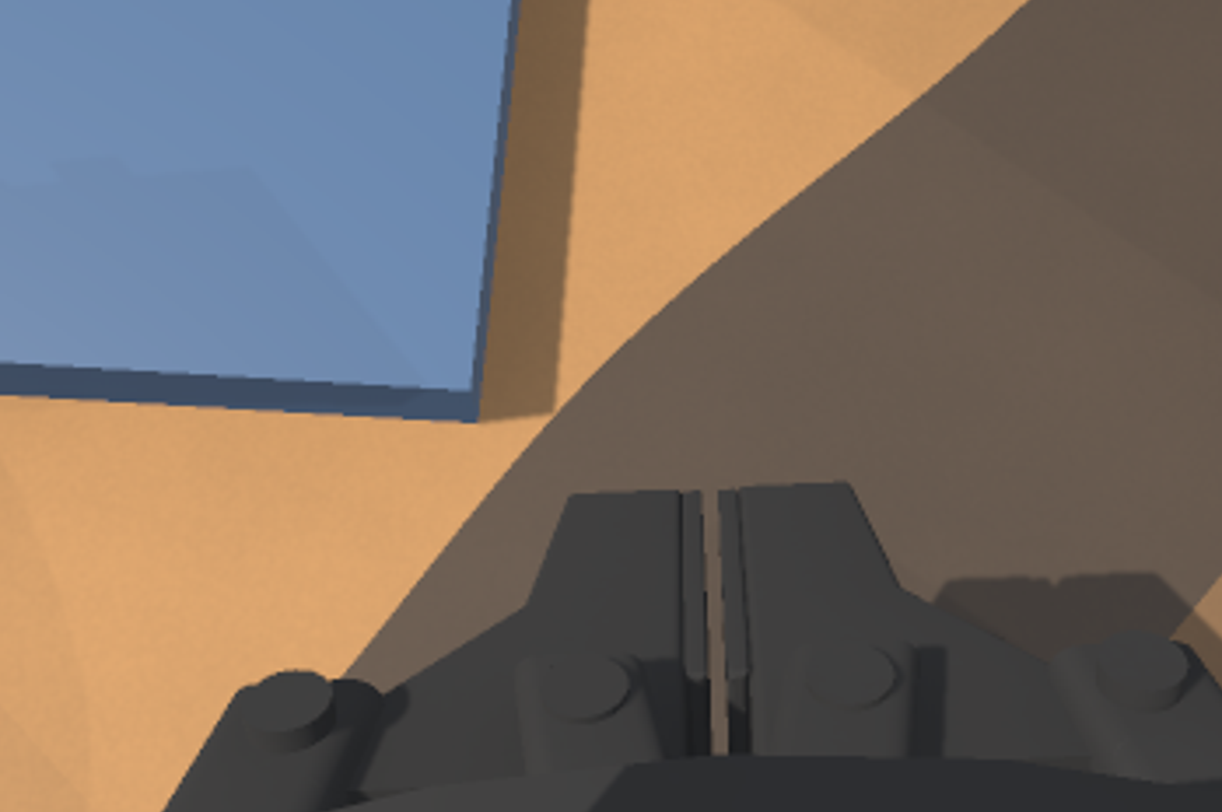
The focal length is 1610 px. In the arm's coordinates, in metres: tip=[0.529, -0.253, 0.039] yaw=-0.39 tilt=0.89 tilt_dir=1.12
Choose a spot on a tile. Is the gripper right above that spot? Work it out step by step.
Tile: at (71, 40)
Spot straight below the gripper: (684, 661)
Gap right in the picture ≈ -0.056 m
Gap up in the picture ≈ 0.056 m
Picture right, in the arm's axes = (cos(yaw), sin(yaw)) = (cos(-0.39), sin(-0.39)) = (0.925, -0.380)
Picture up, in the arm's axes = (-sin(yaw), cos(yaw)) = (0.380, 0.925)
Move = gap right · picture right + gap up · picture up = -0.056 · (0.925, -0.380) + 0.056 · (0.380, 0.925) = (-0.031, 0.073) m
Goal = tip + move = (0.529, -0.253) + (-0.031, 0.073) = (0.498, -0.180) m
Distance to move = √((-0.031)² + 0.073²) = 0.079 m
Lined up (within 0.02 m)? 0.079 ≥ 0.02, so no
